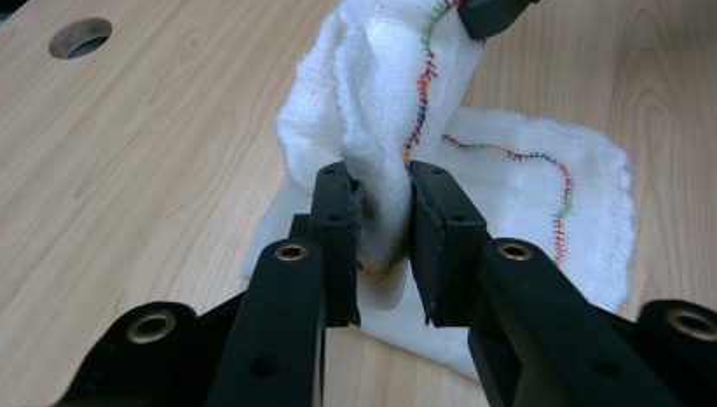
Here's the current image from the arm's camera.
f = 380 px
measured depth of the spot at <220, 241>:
0.19 meters
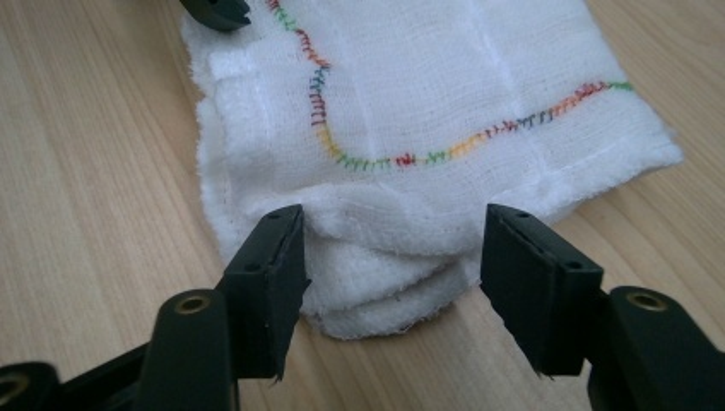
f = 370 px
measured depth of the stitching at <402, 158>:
0.11 meters
